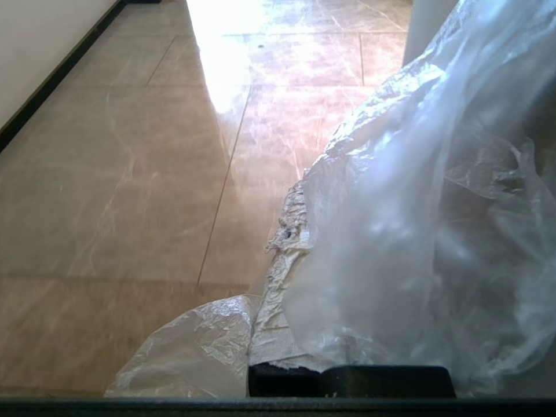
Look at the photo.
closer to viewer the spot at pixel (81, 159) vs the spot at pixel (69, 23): spot at pixel (81, 159)
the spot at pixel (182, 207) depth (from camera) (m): 1.03
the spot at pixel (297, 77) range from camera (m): 1.41
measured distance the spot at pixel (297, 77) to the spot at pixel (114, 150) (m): 0.70
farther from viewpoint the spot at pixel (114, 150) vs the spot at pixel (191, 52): spot at pixel (191, 52)
